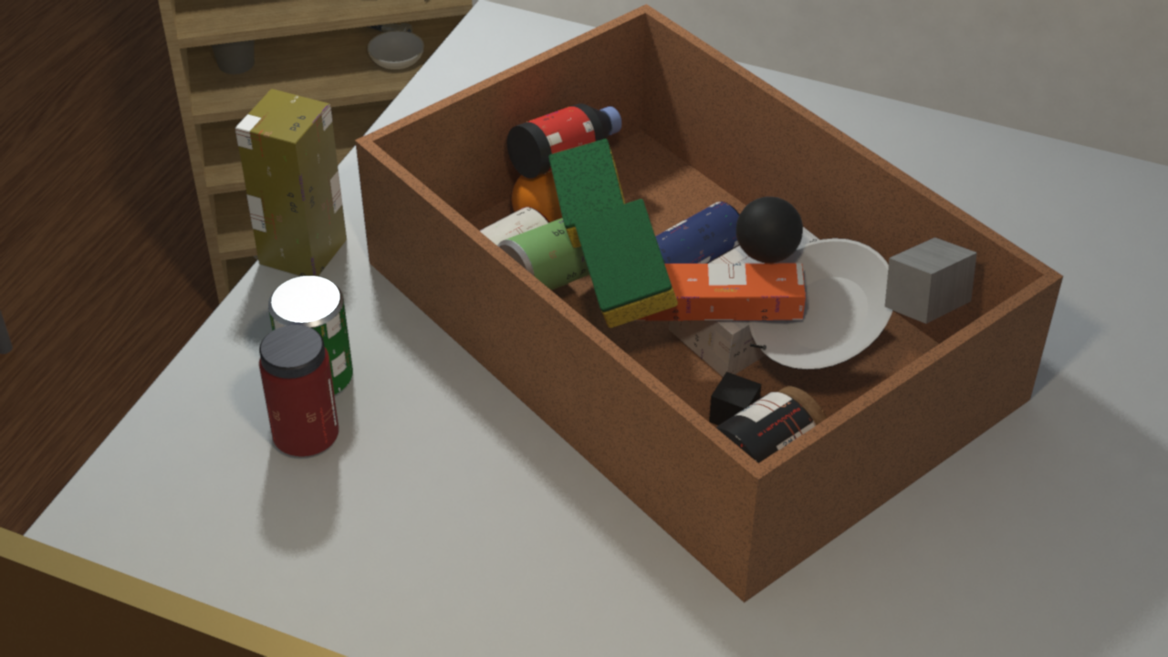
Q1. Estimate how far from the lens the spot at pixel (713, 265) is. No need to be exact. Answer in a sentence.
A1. The image puts the spot at pixel (713, 265) at a depth of 1.7 meters.

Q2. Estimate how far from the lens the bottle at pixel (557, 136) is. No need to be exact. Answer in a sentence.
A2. The distance from the camera to the bottle at pixel (557, 136) is 1.8 meters.

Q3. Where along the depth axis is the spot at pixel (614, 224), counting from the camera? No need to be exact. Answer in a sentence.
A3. Relative to the camera, the spot at pixel (614, 224) sits at a depth of 1.7 meters.

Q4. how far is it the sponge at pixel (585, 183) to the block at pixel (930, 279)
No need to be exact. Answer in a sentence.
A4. Between the sponge at pixel (585, 183) and the block at pixel (930, 279), the distance is 0.4 meters.

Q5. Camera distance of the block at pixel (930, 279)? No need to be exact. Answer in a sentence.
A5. From the viewpoint of this photo, the block at pixel (930, 279) is 1.6 meters away.

